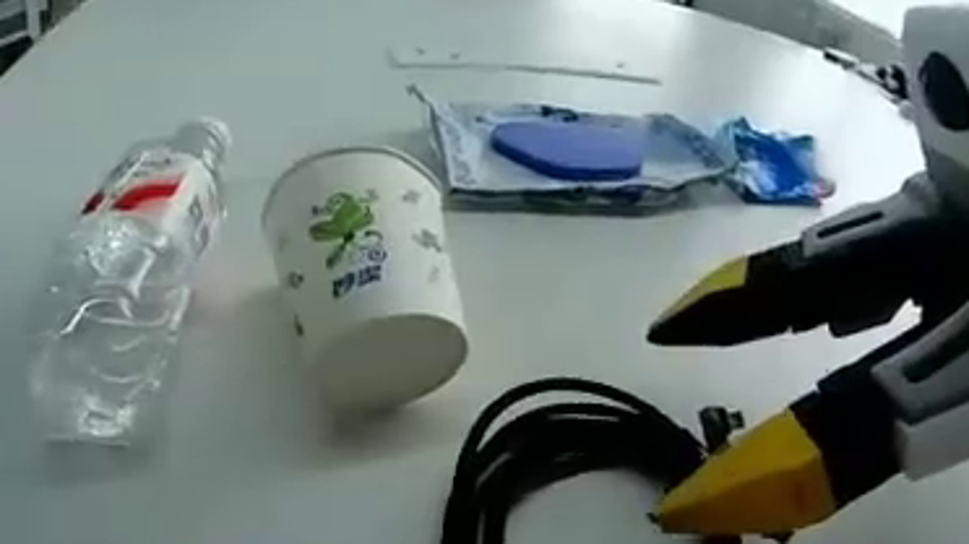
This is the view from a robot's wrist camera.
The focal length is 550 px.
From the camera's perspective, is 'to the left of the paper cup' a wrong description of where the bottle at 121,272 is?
no
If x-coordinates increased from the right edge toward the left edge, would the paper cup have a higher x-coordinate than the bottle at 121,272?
no
